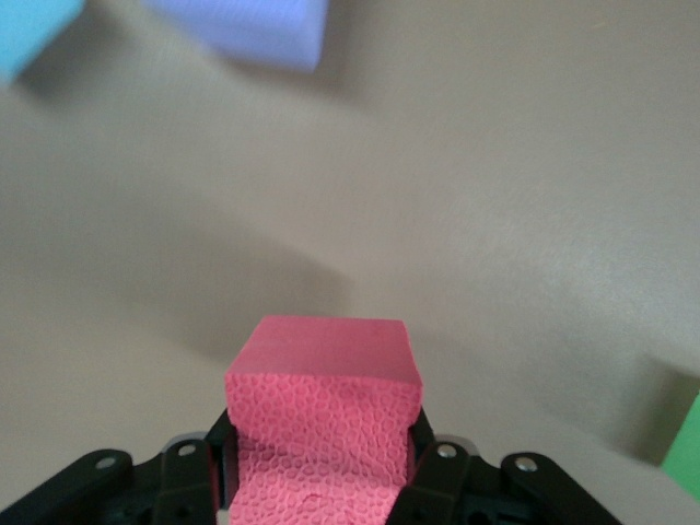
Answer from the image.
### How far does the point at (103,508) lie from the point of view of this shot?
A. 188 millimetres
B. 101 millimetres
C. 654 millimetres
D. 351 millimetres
B

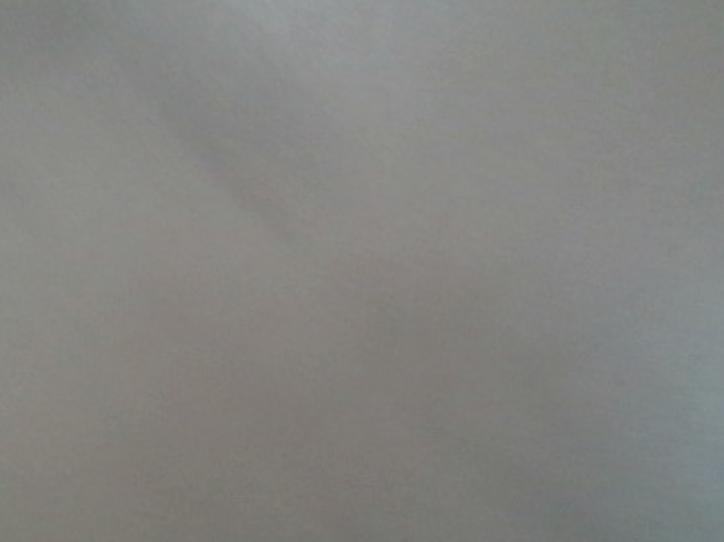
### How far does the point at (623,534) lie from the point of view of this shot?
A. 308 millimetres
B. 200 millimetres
A

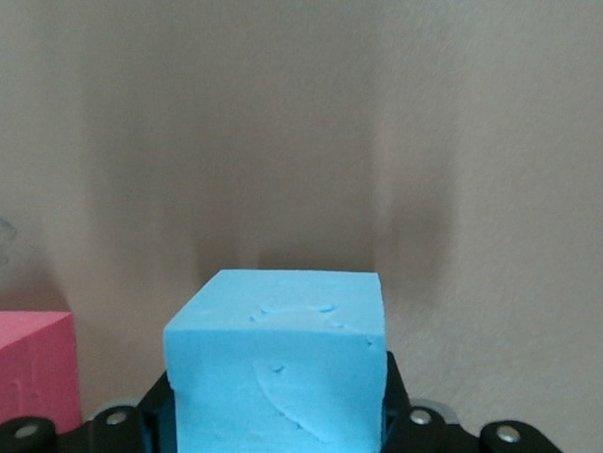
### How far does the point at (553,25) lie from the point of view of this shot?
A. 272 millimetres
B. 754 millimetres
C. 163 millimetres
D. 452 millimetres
C

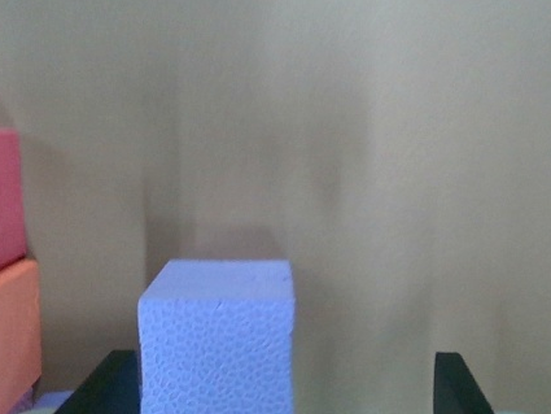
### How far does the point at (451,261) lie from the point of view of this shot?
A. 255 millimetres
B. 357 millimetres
A

